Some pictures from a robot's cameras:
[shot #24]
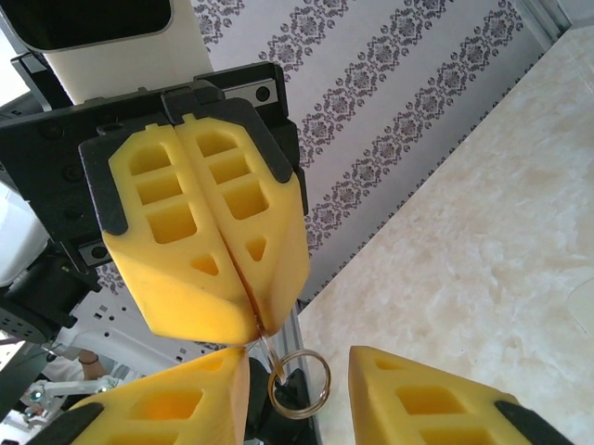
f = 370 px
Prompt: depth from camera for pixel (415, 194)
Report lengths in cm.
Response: 67.6 cm

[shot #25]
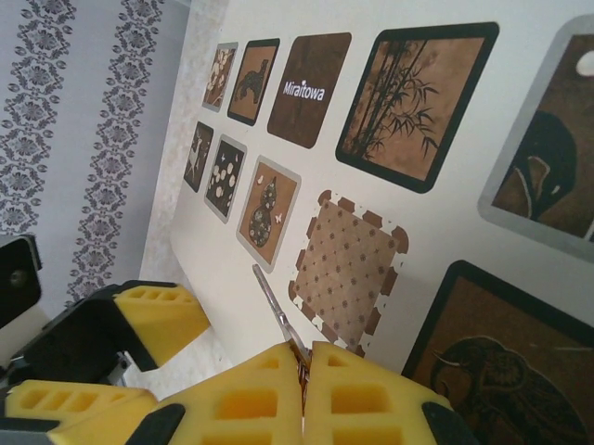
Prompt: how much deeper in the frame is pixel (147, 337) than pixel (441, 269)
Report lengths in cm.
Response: 16.0 cm

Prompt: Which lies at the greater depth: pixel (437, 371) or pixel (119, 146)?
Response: pixel (119, 146)

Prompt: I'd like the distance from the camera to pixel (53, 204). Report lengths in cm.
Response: 63.8 cm

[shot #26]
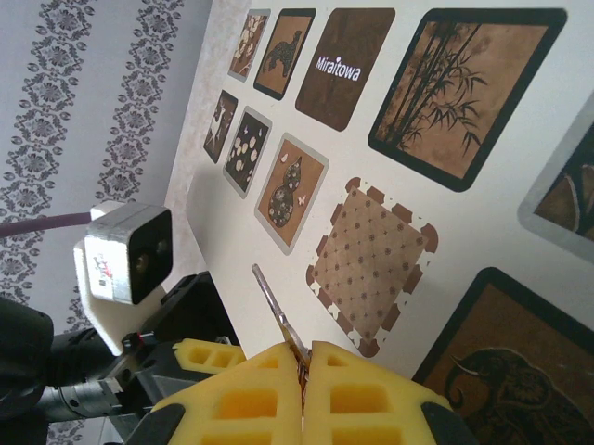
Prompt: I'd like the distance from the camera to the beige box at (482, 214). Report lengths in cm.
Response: 7.3 cm

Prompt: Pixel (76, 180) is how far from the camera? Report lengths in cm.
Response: 63.5 cm

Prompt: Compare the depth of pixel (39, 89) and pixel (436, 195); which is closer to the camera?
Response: pixel (436, 195)

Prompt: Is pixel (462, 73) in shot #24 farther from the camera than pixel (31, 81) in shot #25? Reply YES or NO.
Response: YES

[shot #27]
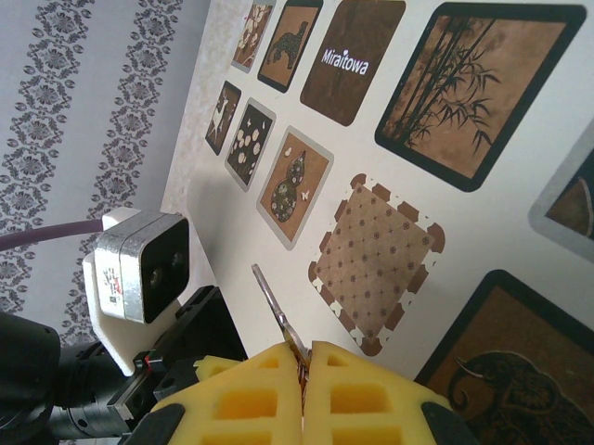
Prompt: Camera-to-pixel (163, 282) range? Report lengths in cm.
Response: 17.0 cm

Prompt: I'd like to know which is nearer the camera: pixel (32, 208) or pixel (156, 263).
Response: pixel (156, 263)

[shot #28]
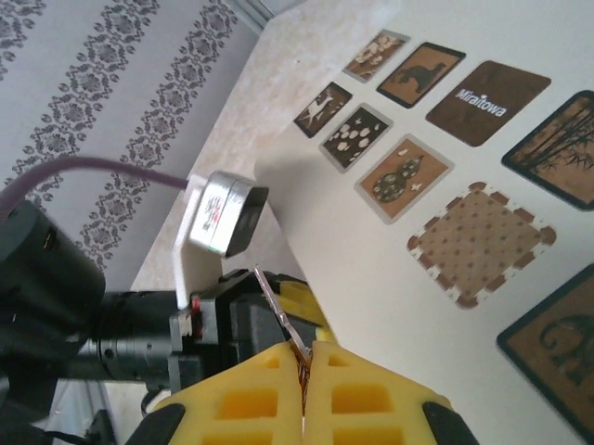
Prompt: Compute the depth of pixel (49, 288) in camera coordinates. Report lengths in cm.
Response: 17.5 cm

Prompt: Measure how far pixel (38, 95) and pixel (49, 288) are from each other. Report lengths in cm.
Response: 56.7 cm

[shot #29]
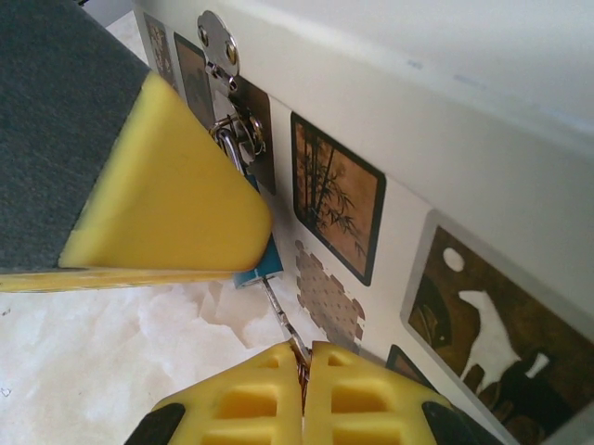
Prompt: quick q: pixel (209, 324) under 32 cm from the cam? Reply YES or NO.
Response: YES

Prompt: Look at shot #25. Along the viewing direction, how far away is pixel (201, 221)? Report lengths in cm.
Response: 20.2 cm

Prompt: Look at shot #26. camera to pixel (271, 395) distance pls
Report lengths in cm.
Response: 7.1 cm

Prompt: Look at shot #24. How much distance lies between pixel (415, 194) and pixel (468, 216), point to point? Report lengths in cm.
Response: 16.4 cm

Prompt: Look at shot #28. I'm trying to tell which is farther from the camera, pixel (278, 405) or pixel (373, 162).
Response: pixel (373, 162)

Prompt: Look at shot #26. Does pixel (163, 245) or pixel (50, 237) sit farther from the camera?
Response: pixel (50, 237)

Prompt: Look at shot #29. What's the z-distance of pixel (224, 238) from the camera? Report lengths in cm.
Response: 7.2 cm

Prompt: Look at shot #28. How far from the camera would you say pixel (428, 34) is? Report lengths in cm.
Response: 21.6 cm

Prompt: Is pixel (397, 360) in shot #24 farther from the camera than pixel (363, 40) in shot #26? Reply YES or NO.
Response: NO

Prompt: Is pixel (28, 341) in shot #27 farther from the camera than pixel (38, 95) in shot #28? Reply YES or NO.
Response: NO

